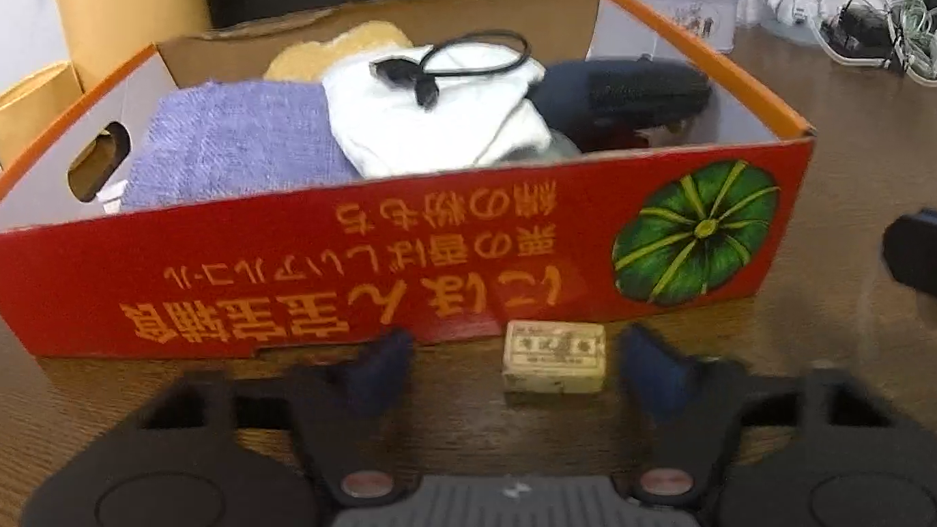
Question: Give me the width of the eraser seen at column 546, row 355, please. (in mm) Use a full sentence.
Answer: To fit around the eraser seen at column 546, row 355, the fingers should spread 31 mm.

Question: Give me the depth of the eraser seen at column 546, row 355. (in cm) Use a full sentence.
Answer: From the viewpoint of this photo, the eraser seen at column 546, row 355 is 15 cm away.

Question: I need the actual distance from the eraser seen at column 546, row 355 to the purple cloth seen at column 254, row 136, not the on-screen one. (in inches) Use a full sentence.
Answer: The real-world distance between the eraser seen at column 546, row 355 and the purple cloth seen at column 254, row 136 is approximately 5 in.

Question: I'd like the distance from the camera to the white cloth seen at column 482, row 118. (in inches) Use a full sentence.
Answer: The estimated depth of the white cloth seen at column 482, row 118 from the camera is 6 in.

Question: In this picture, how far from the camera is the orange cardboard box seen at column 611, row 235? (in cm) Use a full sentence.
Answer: The distance between the lens and the orange cardboard box seen at column 611, row 235 is 15 cm.

